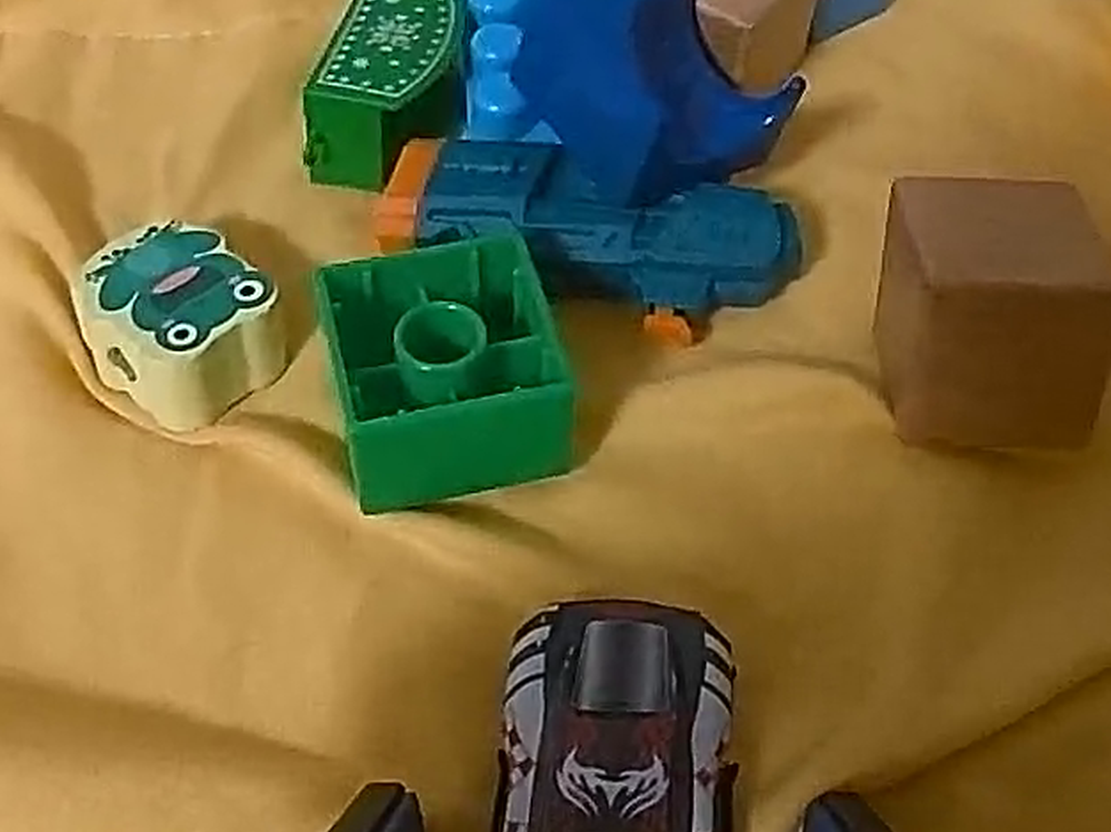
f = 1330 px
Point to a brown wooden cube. column 996, row 313
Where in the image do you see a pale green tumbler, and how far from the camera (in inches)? No pale green tumbler in this image.
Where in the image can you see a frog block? column 180, row 321
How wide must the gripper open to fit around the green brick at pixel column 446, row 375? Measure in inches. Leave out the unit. 1.2
